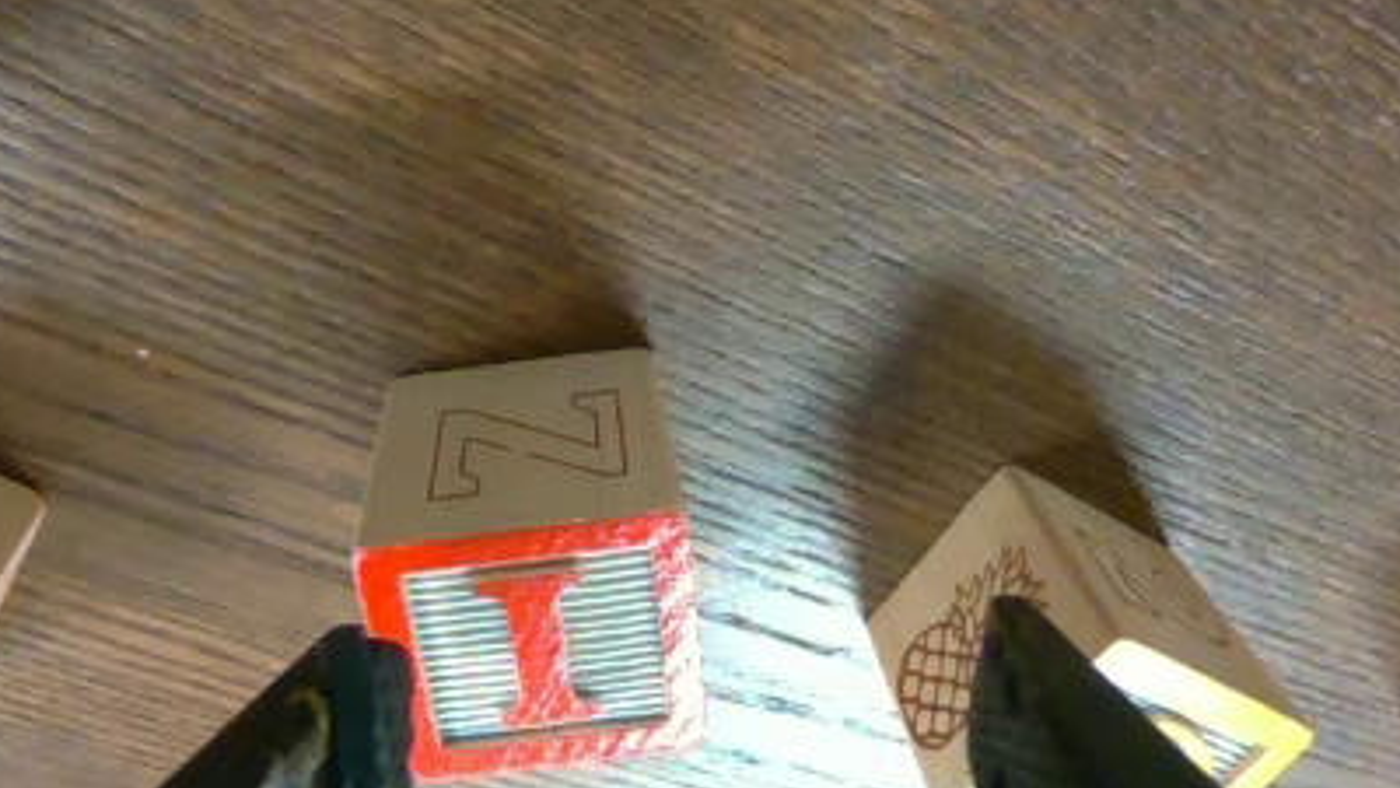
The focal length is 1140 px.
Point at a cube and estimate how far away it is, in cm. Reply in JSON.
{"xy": [519, 562], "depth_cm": 10.3}
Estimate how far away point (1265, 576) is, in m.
0.152
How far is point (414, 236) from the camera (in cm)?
12.0
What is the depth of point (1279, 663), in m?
0.159
